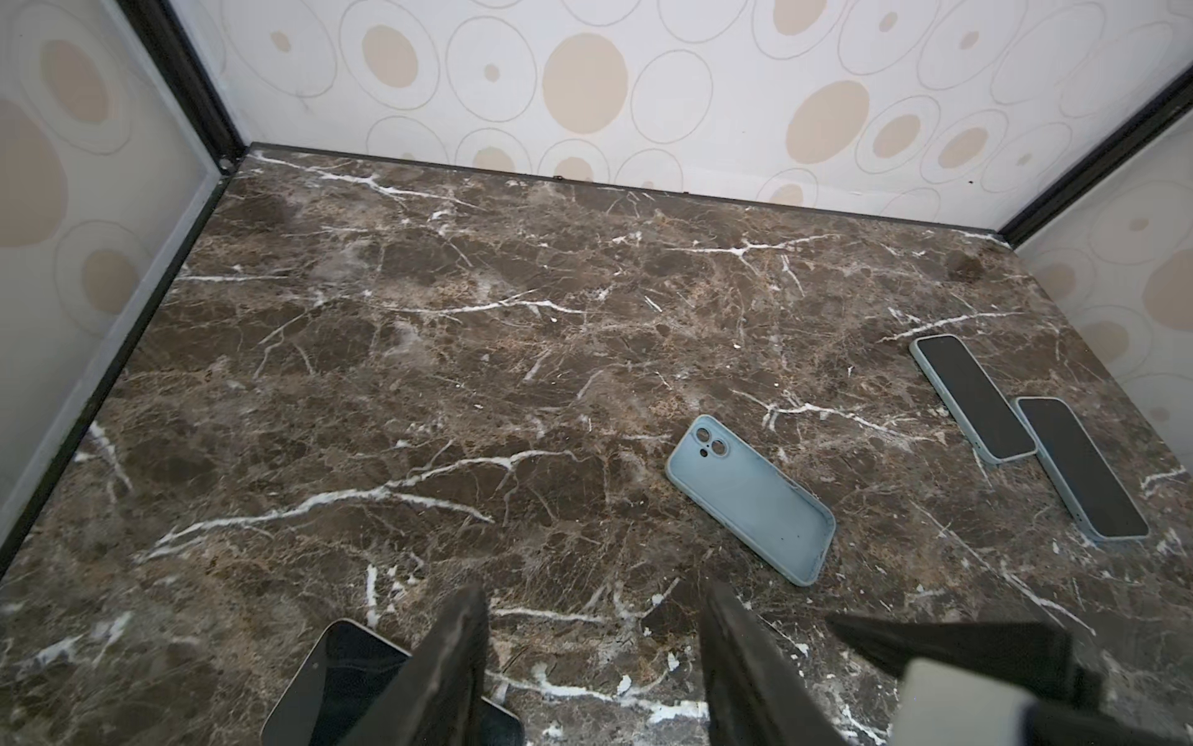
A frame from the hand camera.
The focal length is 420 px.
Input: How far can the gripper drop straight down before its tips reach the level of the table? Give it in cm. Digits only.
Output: 24.6
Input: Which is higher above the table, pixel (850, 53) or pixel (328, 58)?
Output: pixel (850, 53)
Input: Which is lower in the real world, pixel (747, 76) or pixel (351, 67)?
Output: pixel (351, 67)
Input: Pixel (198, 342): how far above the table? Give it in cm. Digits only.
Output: 0.0
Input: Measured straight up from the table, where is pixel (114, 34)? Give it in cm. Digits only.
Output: 10.3
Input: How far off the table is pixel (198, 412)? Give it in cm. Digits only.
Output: 0.0
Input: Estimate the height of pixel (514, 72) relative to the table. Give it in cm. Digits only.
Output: 9.8
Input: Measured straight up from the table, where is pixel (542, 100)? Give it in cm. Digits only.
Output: 7.3
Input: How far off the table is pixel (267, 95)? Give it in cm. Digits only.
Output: 3.9
